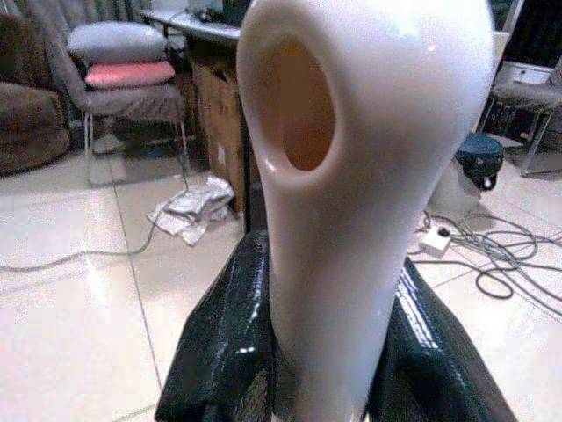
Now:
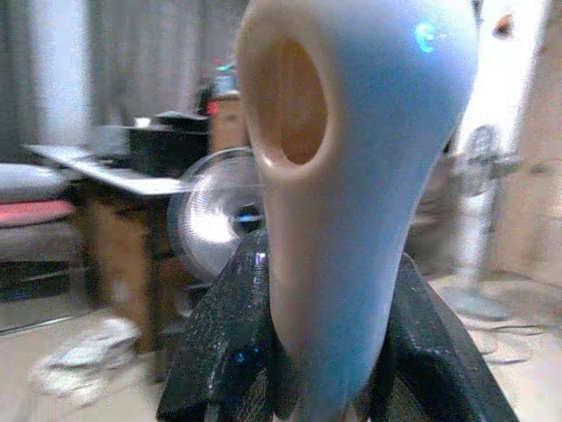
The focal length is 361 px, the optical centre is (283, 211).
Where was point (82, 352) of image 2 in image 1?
[189, 202]
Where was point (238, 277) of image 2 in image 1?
on the gripper
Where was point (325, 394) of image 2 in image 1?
moved
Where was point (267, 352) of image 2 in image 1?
on the gripper
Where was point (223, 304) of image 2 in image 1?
on the gripper
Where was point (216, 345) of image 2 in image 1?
on the gripper
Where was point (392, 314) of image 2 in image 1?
on the gripper
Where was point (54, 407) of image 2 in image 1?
[166, 242]
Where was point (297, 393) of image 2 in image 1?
on the gripper
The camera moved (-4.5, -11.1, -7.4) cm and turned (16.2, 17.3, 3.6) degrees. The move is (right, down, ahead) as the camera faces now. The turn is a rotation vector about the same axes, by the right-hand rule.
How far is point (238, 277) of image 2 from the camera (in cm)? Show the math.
Same point in image 1: it moves with the camera, so can't triangulate
Depth ≈ 6.8 cm
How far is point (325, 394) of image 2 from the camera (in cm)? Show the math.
Same point in image 1: it moved, so can't triangulate
Depth ≈ 6.3 cm
